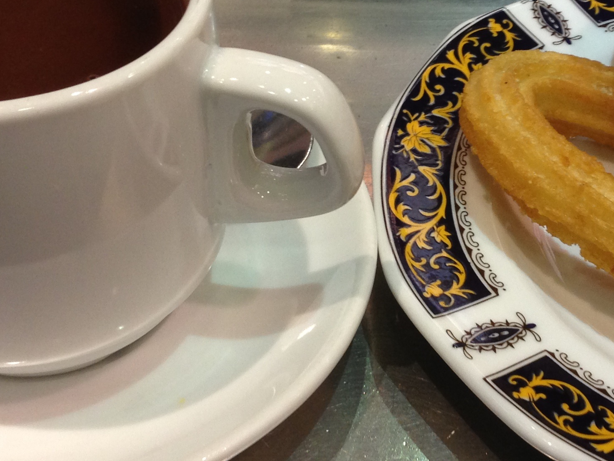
| the cup handle depth value | 18.6 cm |
| point [471, 329] distance from lens | 20.3 cm |
| line length point [30, 52] to the cup handle near [235, 138] | 3.6 cm |
